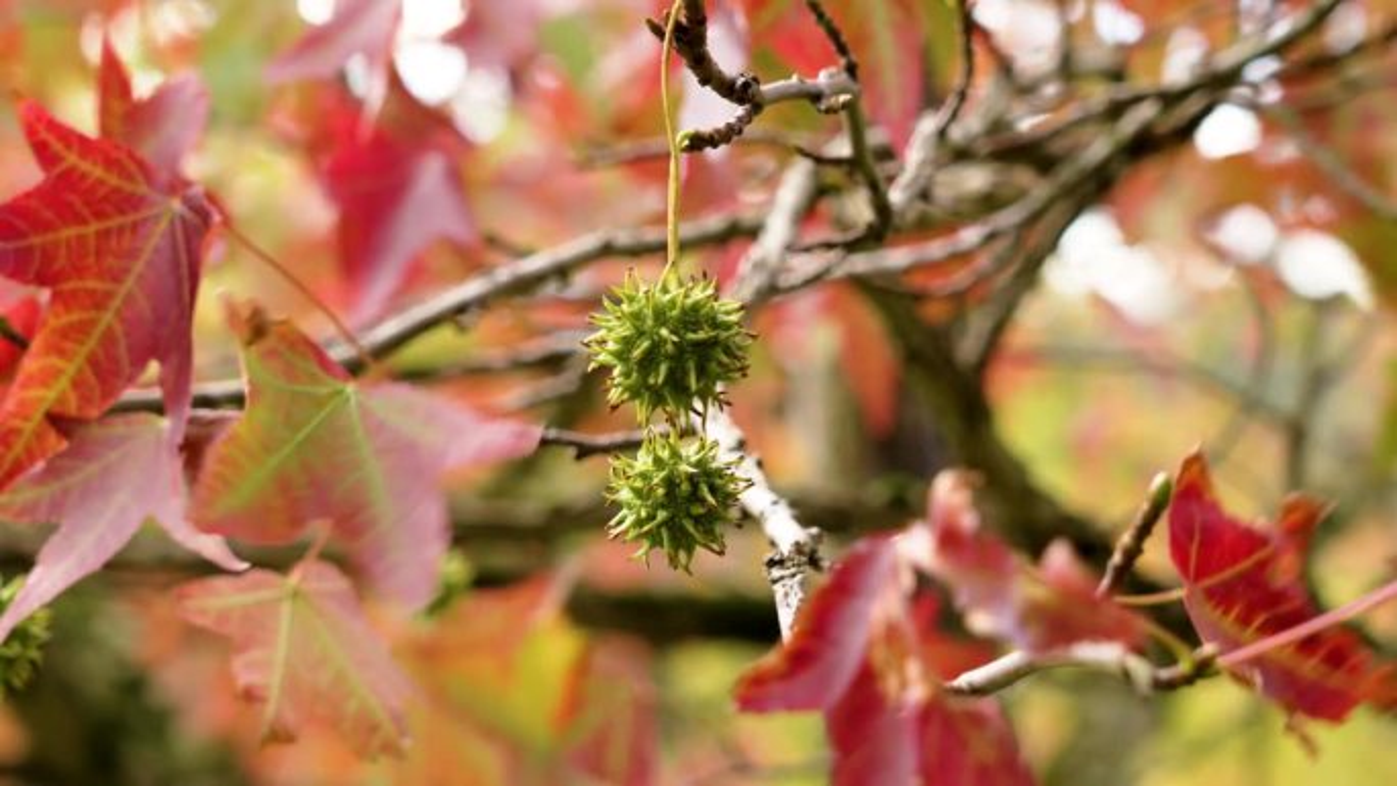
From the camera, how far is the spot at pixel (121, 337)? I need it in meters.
0.471 m
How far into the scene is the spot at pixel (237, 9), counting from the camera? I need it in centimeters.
77.4 cm
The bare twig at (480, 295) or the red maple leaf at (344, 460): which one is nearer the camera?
The red maple leaf
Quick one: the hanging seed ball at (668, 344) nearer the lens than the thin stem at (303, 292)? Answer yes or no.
Yes
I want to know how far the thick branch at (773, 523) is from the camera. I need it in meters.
0.416 m
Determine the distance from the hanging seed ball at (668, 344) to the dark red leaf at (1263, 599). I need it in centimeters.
12.0 cm
